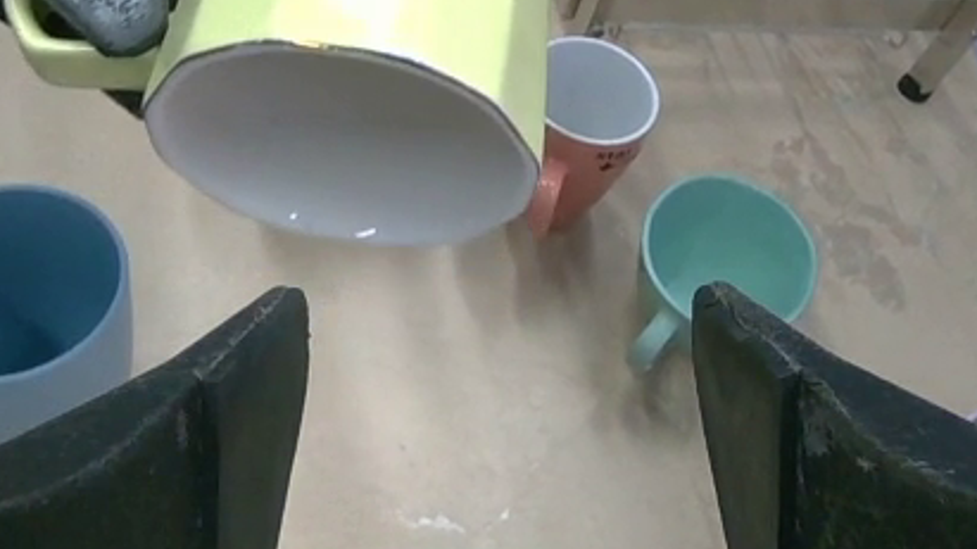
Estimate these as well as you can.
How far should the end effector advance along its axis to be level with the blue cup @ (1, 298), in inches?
4.6

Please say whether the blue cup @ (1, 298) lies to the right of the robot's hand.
No.

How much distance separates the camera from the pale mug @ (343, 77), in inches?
7.1

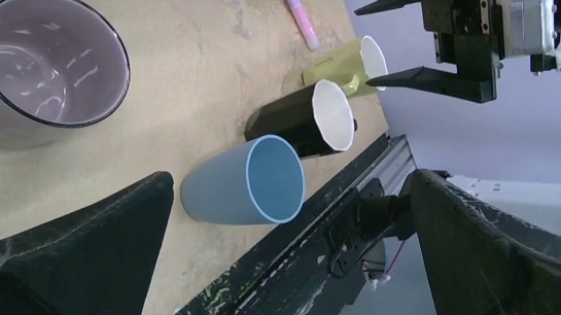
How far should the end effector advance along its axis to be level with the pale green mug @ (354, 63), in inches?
13.3

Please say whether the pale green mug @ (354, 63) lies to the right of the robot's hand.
Yes.

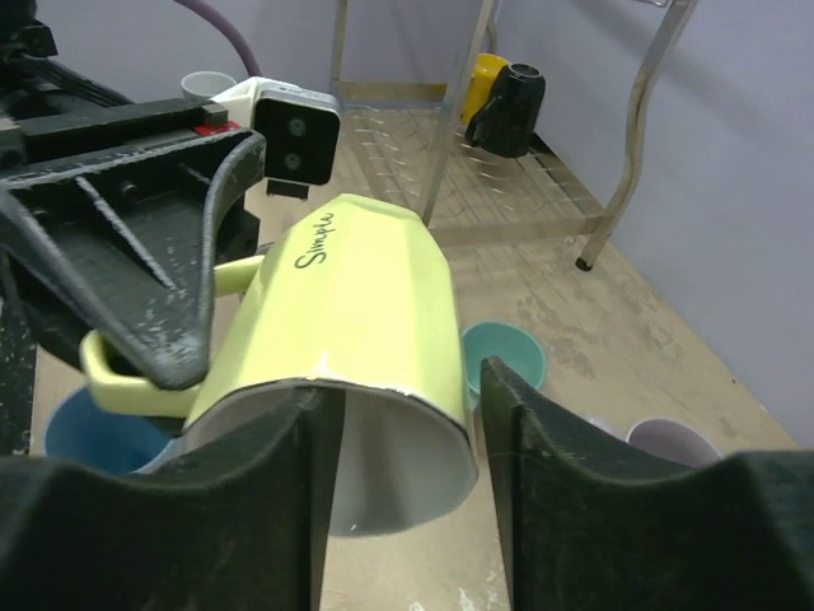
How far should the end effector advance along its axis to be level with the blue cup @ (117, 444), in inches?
2.7

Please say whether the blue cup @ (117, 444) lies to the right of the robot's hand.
No.

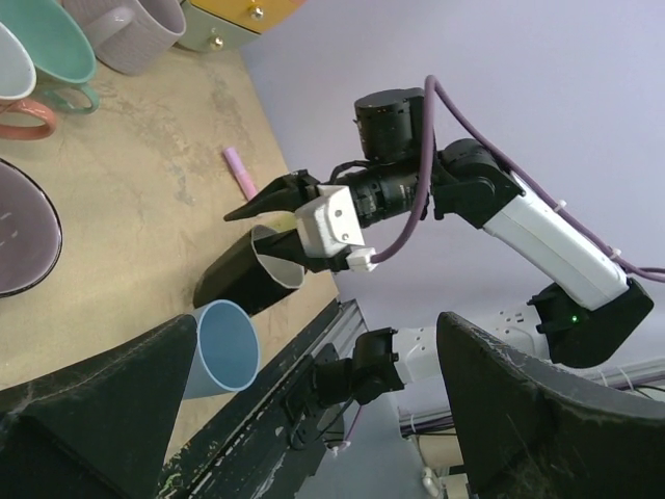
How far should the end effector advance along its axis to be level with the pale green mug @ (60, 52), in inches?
12.0

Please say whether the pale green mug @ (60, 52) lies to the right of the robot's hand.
No.

